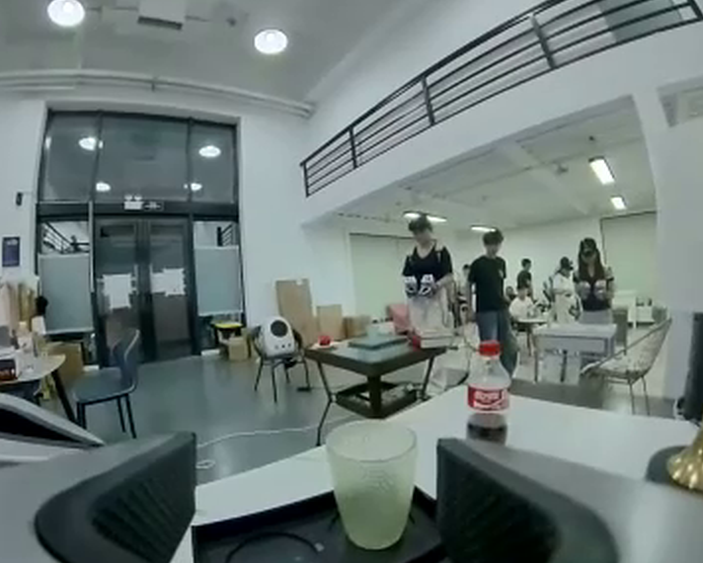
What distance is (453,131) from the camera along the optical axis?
3034 mm

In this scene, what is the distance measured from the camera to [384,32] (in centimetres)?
382.5

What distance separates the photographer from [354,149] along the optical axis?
4.490m

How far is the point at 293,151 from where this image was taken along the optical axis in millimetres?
5635

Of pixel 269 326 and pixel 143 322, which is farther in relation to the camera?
pixel 143 322

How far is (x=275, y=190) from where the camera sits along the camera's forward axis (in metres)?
5.386

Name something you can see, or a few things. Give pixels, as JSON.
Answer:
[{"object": "cup", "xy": [370, 482]}]

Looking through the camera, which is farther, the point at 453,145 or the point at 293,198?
the point at 293,198

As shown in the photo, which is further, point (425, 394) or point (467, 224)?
point (467, 224)

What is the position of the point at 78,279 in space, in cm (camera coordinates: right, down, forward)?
(-417.1, -9.1, 351.3)

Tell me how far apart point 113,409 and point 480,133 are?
14.506ft

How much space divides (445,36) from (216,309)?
5.258 meters

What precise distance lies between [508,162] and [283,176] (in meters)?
3.882

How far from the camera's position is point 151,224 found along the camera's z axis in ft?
13.945

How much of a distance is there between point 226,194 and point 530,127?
4.707 m

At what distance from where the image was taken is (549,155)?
3070 mm

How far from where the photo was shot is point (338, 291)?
6.109 meters

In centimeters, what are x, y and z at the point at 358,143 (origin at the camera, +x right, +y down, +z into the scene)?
(13.6, -213.7, 446.0)
